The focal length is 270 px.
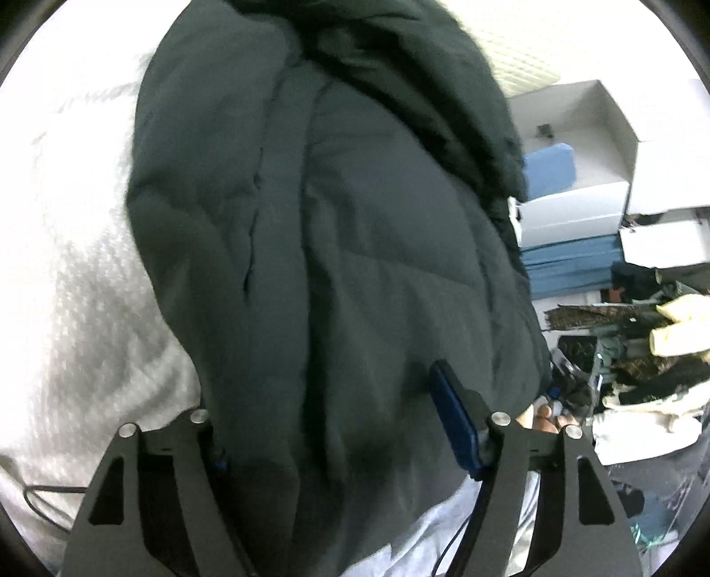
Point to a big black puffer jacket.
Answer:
[337,248]

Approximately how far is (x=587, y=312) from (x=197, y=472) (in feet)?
4.754

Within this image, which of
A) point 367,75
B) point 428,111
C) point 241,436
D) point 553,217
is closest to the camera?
point 241,436

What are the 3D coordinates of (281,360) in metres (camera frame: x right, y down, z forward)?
(-0.025, 0.024, 0.094)

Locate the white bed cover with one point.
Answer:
(75, 284)

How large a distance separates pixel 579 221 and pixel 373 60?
5.828ft

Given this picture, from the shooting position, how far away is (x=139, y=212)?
0.253ft

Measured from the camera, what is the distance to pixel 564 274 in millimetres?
1512

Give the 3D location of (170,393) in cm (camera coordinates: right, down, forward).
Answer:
(-9.3, 5.1, 11.2)

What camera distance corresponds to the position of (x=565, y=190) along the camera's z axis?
1.017 metres

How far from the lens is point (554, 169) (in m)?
0.882

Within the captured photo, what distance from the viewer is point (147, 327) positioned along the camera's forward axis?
0.354ft

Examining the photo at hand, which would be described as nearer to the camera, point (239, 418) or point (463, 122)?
point (239, 418)

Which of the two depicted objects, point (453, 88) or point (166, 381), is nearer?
point (166, 381)

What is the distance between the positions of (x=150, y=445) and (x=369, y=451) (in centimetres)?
8.7

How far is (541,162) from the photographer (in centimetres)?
86.2

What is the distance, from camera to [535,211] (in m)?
1.247

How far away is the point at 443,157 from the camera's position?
0.233 meters

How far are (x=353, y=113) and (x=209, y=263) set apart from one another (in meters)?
0.124
